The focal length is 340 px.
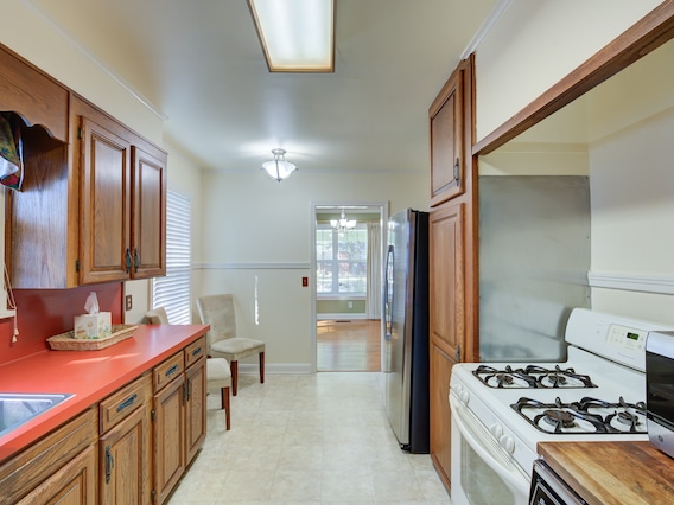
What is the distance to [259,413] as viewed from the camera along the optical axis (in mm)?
3101

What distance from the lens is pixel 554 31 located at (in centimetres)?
116

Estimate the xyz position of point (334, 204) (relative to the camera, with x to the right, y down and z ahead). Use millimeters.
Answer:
(-41, -601, 4227)

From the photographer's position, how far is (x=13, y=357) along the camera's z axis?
5.06ft

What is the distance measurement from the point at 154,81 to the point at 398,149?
224 centimetres

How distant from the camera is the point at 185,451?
2.09 meters

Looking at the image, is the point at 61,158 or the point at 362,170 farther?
the point at 362,170

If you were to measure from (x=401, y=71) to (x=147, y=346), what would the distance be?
7.14 feet

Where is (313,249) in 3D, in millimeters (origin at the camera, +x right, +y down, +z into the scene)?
(-294, -36, 4220)

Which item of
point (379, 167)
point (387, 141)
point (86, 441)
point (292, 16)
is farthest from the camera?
point (379, 167)

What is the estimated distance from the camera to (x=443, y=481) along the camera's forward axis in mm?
2099

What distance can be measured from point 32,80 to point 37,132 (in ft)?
0.86

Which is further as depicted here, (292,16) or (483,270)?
(483,270)

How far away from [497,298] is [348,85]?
1.56 metres

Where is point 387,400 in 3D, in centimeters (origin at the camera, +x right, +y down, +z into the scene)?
(44, 131, 300)

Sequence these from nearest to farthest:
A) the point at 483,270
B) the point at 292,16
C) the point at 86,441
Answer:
1. the point at 86,441
2. the point at 292,16
3. the point at 483,270

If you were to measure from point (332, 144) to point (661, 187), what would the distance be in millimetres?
2430

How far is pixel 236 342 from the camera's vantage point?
3.66 m

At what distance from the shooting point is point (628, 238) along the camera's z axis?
1.56m

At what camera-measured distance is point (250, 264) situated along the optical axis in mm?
4185

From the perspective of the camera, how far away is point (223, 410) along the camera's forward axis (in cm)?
311

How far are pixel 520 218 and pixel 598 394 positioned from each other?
2.83ft

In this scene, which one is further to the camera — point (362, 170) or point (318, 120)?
point (362, 170)
